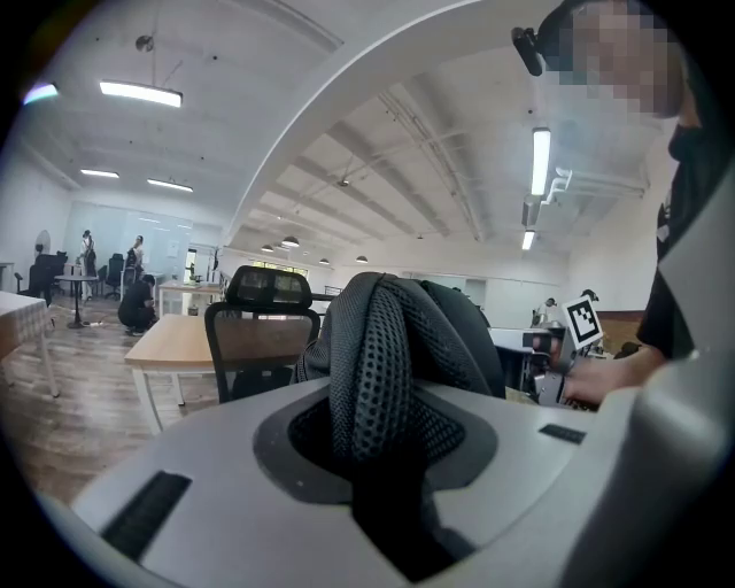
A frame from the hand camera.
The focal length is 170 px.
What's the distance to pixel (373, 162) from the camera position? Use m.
About 2.304 m.
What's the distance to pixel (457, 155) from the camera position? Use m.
About 2.198 m.
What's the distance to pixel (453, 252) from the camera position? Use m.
About 5.853 m.
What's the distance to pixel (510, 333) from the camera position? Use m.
About 0.182 m.
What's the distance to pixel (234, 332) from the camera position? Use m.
About 0.622 m.
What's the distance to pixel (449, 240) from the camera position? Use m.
About 5.892 m.
